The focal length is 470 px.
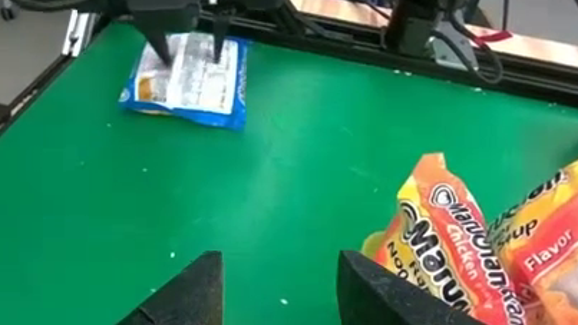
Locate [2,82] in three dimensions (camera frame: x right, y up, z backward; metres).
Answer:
(-1.167, 0.329, -1.814)

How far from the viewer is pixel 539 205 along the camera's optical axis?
218mm

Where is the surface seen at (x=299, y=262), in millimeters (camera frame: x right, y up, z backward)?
(7, -74, -343)

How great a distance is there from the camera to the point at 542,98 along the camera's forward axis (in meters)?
0.580

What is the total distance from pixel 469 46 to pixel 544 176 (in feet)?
0.656

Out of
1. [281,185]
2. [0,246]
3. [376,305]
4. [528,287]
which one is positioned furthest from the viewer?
[281,185]

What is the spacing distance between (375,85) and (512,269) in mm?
367

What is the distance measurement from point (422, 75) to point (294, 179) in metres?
0.260

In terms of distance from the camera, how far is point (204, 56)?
1.552ft

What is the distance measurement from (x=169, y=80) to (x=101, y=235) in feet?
0.591

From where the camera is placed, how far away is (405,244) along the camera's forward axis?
0.243 meters

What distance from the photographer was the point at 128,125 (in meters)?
0.428

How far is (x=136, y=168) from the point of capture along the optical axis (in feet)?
1.272

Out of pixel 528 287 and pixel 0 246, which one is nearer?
pixel 528 287

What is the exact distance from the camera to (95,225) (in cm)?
33.5

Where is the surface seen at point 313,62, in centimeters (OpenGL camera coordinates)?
(2.7, 11.9, -56.9)

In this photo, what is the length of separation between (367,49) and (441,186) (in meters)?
0.362

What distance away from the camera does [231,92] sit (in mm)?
452

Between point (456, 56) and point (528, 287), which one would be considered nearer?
point (528, 287)

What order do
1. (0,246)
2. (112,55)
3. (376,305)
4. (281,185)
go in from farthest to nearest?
(112,55)
(281,185)
(0,246)
(376,305)

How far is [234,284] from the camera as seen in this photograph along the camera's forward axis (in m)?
0.319

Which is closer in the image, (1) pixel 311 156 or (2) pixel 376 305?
(2) pixel 376 305

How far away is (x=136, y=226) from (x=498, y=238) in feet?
0.795
